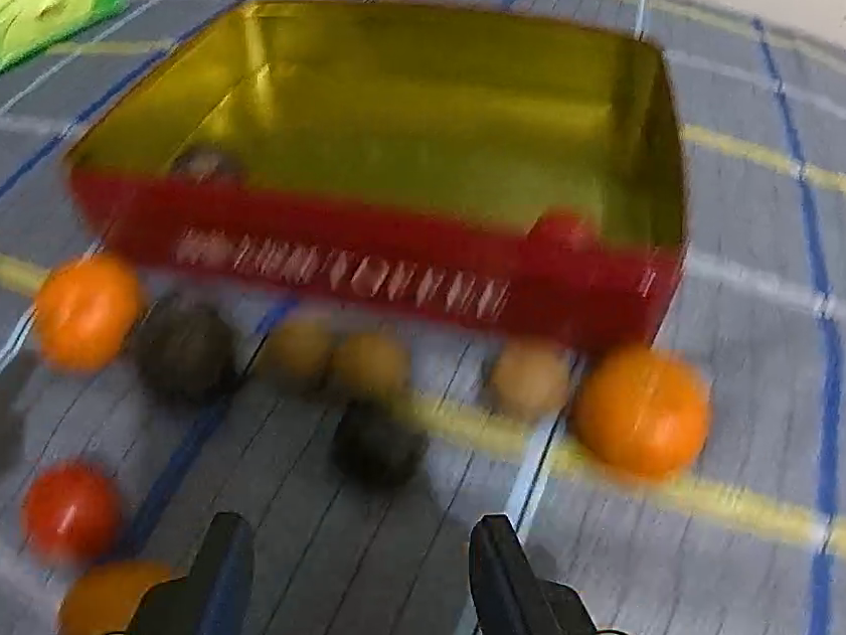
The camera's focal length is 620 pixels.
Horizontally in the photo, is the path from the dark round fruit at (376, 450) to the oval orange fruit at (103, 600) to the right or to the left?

Left.

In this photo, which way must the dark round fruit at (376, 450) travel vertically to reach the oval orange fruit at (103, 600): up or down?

Down.

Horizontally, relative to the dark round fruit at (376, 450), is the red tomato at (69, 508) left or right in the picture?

Left.

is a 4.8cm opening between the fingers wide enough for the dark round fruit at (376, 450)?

Yes.

